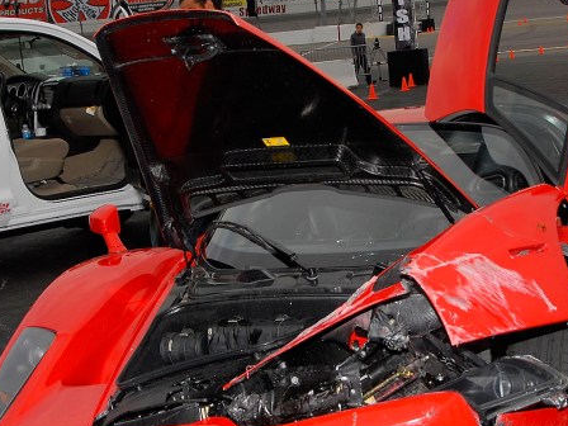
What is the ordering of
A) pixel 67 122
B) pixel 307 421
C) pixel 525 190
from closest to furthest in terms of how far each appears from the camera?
pixel 307 421 → pixel 525 190 → pixel 67 122

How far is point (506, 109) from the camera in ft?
16.6

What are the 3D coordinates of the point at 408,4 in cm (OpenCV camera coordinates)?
(262, -437, 2266)

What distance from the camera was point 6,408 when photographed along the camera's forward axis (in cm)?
401

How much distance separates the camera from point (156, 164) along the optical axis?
4.79 metres

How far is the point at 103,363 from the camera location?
166 inches

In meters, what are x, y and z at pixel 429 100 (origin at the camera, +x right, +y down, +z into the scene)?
(0.75, -0.58, 5.55)

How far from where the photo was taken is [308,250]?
4657 mm

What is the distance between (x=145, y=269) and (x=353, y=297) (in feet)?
5.14

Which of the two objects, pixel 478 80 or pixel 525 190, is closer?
pixel 525 190

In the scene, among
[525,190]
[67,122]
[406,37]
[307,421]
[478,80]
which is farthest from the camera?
[406,37]

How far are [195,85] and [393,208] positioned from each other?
3.16 ft

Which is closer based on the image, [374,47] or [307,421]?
[307,421]

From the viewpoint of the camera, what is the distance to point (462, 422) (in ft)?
10.5

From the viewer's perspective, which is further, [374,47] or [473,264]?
[374,47]

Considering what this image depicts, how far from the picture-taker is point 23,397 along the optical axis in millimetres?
4029

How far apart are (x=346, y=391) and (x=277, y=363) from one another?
0.96 ft

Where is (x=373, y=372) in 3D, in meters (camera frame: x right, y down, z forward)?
(0.31, 0.55, 3.74)

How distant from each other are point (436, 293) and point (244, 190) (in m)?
1.62

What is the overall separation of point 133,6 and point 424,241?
37.6 meters

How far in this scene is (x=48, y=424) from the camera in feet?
12.5

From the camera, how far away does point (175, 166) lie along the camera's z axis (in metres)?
4.79

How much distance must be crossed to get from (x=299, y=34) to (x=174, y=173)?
29.8 meters
